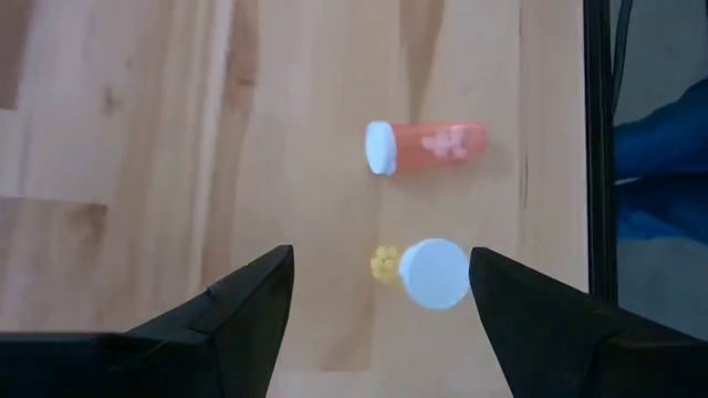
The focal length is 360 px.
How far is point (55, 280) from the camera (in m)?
0.16
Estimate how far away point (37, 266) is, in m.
0.16
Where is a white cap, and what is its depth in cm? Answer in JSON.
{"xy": [434, 269], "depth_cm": 12.5}
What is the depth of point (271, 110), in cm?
19.3
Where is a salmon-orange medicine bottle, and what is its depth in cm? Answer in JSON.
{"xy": [418, 147], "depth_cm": 20.5}
